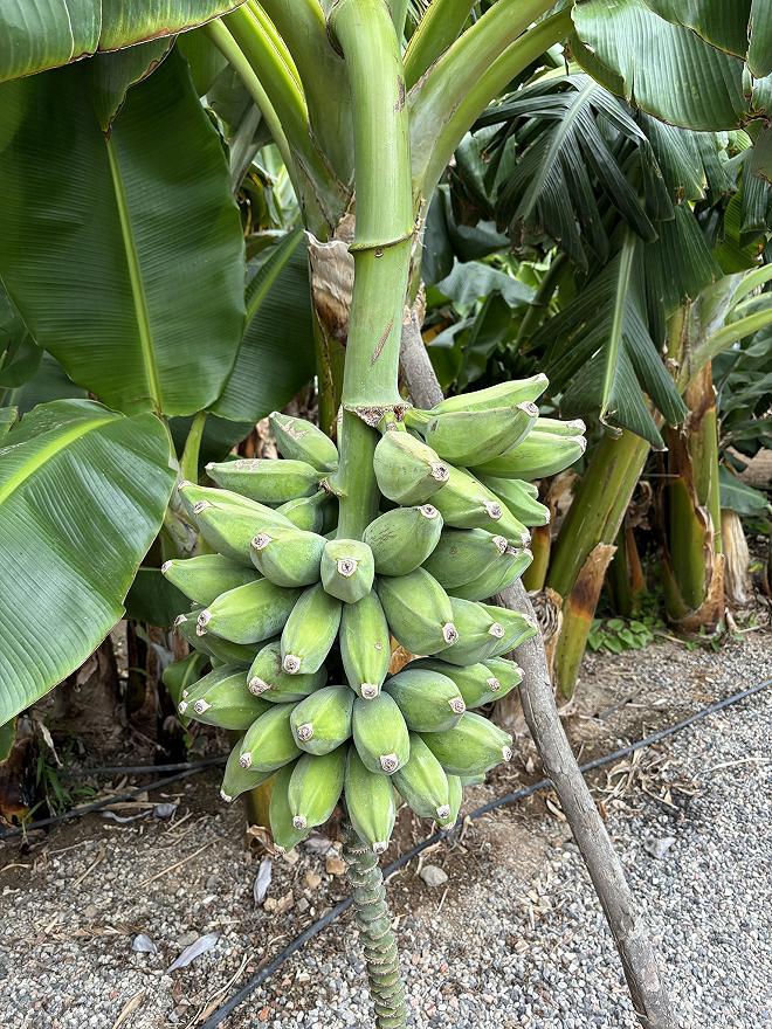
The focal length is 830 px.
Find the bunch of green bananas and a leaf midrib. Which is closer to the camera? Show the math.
Bunch of green bananas: pixel (366, 607), depth ≈ 75.4 cm
Leaf midrib: pixel (136, 281), depth ≈ 124.8 cm
Depths: 75.4 < 124.8
Closer to the camera: bunch of green bananas
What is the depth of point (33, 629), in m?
0.898
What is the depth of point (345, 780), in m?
0.766
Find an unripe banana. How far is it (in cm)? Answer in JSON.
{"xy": [474, 430], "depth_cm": 74.7}
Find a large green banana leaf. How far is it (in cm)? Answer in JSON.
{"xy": [273, 335], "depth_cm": 146.0}
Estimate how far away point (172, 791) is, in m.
1.723
